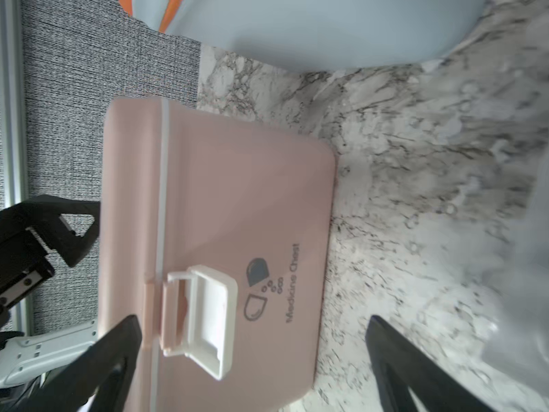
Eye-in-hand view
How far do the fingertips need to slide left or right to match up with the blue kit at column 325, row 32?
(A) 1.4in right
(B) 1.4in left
(A)
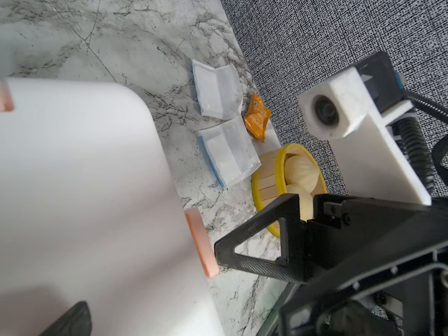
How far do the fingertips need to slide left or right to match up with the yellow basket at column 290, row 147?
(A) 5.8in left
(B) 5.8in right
(B)
